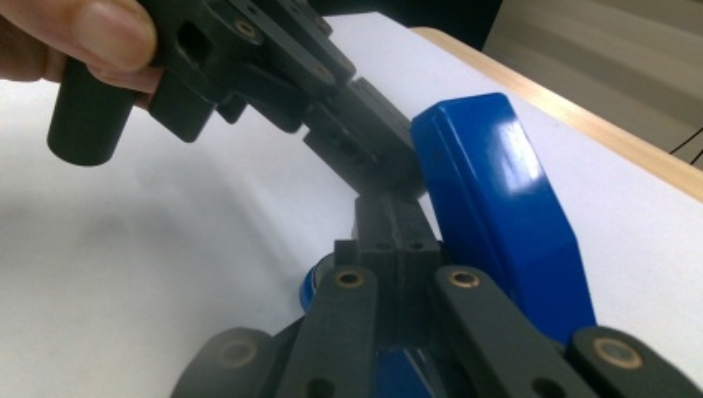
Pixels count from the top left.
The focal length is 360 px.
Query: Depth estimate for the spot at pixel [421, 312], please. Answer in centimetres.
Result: 7.4 cm
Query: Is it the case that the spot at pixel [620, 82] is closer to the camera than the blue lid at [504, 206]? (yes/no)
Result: no
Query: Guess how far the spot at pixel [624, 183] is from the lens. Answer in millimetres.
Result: 245 mm
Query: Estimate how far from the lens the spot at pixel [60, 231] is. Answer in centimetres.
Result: 16.6 cm
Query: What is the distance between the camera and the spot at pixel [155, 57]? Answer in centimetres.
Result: 8.7 cm
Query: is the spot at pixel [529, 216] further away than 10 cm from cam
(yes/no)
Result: no
